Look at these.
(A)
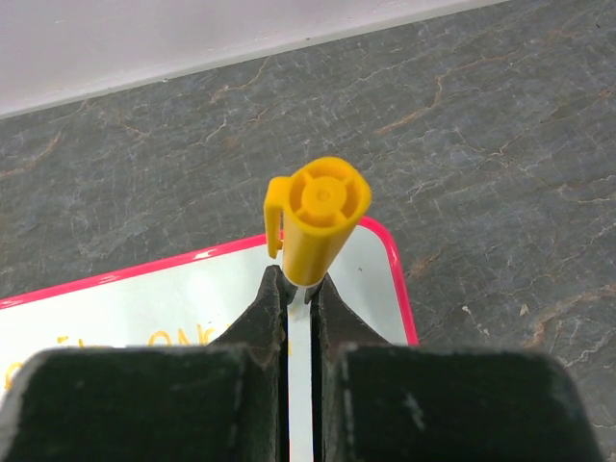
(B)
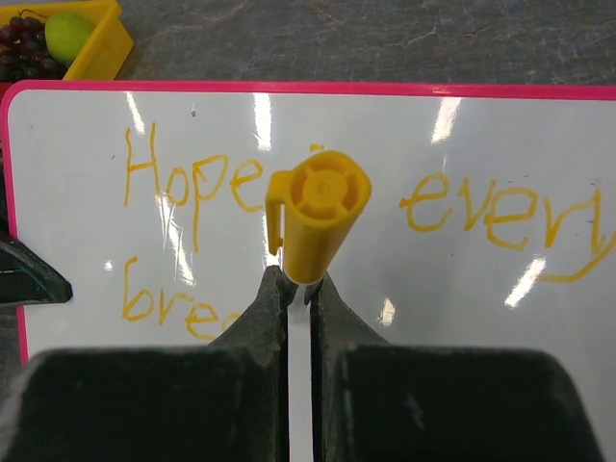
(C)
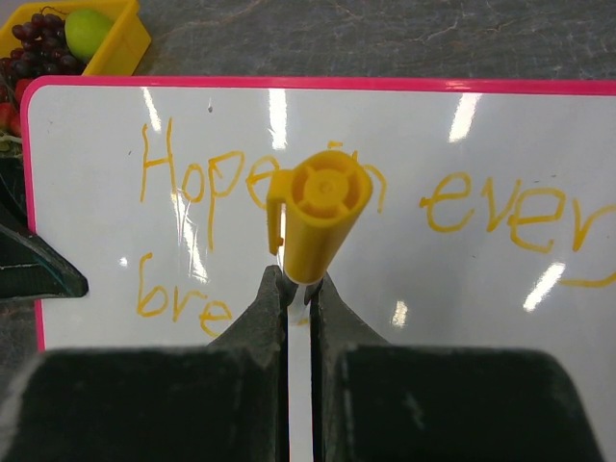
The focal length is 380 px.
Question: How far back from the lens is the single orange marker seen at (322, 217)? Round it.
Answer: I'd say 6 cm.

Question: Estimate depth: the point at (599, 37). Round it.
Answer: It's about 38 cm away.

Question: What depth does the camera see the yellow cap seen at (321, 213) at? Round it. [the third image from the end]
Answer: Maybe 6 cm.

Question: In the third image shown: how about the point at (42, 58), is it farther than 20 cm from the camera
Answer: Yes.

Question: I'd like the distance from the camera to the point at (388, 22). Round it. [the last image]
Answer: I'd say 46 cm.

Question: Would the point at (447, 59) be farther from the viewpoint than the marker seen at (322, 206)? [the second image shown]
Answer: Yes.

